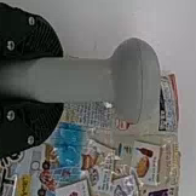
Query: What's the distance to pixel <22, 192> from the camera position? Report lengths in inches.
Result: 8.1in
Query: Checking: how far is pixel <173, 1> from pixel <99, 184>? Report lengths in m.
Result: 0.281m
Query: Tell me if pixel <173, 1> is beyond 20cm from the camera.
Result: Yes
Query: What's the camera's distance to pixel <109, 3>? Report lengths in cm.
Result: 31.9cm
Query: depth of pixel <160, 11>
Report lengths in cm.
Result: 35.8cm
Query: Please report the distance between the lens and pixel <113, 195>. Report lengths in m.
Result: 0.244m
